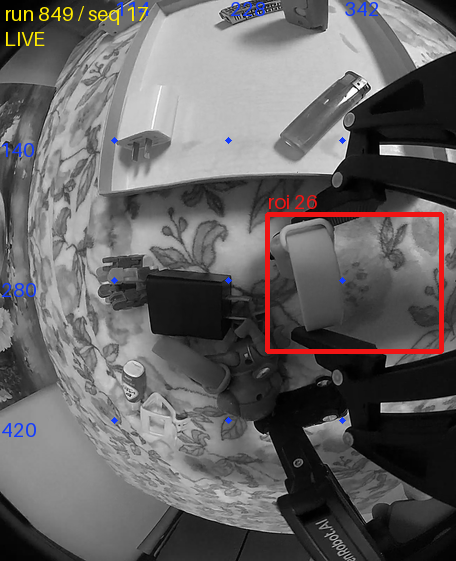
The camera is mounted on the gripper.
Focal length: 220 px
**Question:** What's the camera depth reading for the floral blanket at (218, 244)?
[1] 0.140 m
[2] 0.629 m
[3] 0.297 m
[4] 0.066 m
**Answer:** [1]

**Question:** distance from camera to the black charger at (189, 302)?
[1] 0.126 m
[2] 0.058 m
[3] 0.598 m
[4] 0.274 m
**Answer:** [1]

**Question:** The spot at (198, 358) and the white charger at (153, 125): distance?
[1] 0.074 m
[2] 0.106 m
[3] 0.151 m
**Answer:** [3]

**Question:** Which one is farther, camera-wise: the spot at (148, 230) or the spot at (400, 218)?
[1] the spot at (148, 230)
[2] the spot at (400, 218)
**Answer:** [1]

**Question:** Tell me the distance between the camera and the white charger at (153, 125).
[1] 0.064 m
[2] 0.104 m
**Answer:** [2]

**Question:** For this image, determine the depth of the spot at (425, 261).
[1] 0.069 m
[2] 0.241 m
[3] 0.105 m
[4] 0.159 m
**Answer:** [3]

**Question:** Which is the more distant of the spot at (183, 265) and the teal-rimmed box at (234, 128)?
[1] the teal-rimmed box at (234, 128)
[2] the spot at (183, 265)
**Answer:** [2]

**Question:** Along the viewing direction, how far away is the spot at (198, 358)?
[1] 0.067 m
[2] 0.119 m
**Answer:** [2]

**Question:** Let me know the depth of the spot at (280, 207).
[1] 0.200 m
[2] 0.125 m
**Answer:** [2]

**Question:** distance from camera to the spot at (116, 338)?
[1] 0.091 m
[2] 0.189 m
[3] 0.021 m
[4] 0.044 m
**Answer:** [2]

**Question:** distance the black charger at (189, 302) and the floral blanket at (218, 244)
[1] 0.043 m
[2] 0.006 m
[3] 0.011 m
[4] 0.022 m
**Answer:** [1]

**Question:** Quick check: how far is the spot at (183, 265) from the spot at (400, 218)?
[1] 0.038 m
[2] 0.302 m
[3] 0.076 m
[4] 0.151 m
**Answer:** [4]

